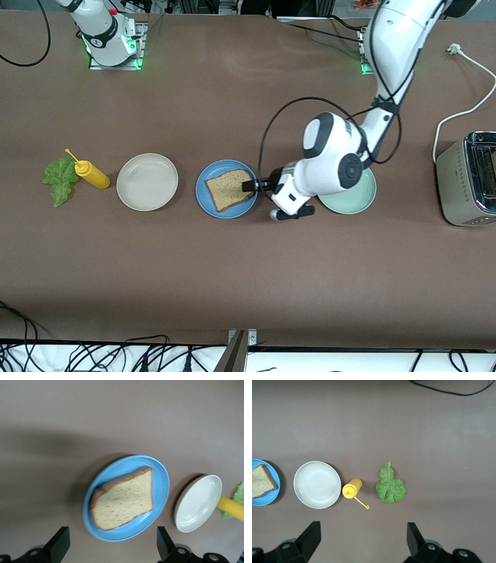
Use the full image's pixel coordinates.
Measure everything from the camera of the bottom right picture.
The lettuce leaf near (391, 486): how long, in inches? A rough figure will do. Leave out the unit. -> 6
Depth estimate for the lettuce leaf near (391, 486), please. Use inches. A rough figure will do. Leave out the unit. -> 23
teleop here, will the lettuce leaf near (391, 486) fit between the pads at 5.6 in open? -> Yes.
